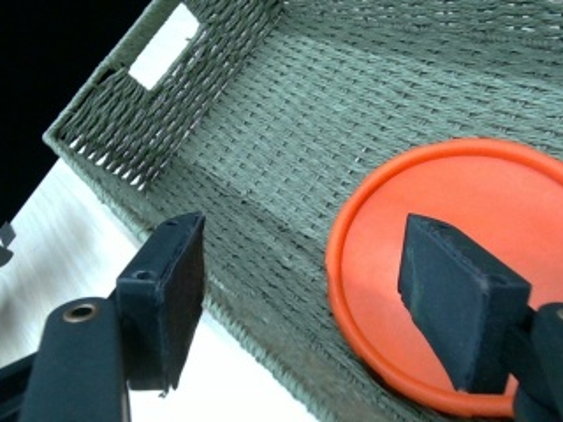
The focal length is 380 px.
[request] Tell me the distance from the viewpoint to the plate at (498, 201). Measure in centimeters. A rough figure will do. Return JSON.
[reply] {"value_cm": 22}
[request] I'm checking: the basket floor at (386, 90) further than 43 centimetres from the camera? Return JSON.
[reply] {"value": false}
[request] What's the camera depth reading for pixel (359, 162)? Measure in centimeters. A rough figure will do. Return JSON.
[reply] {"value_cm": 29}
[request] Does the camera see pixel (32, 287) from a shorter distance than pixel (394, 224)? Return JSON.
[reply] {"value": false}
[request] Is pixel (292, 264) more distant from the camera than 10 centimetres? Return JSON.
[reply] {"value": true}
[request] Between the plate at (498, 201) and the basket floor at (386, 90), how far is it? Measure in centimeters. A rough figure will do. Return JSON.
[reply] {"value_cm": 13}
